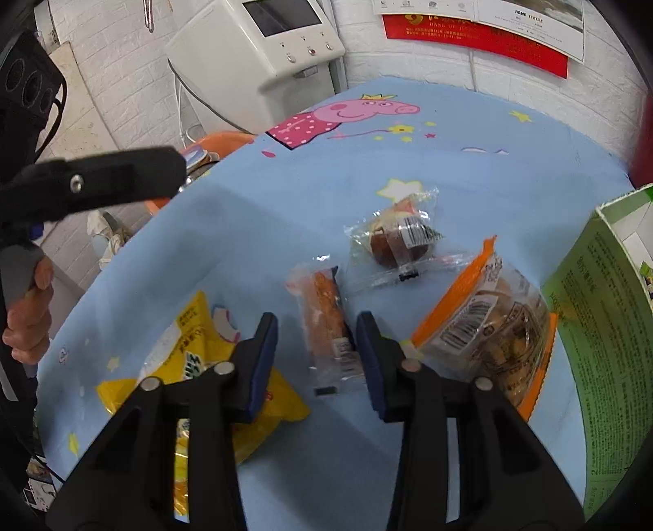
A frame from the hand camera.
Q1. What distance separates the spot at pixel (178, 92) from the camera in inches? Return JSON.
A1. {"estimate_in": 24.5}

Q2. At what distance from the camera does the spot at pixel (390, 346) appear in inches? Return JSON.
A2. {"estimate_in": 3.5}

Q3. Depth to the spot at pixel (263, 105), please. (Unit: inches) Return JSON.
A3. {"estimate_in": 18.2}

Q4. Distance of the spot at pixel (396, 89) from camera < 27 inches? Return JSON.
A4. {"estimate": true}

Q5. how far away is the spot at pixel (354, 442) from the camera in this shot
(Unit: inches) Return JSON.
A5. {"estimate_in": 3.8}

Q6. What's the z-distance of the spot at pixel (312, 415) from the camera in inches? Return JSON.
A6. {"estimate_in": 4.3}

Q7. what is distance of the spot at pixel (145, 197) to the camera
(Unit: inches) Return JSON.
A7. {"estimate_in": 2.9}

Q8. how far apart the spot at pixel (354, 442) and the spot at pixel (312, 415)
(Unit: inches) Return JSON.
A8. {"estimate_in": 1.0}

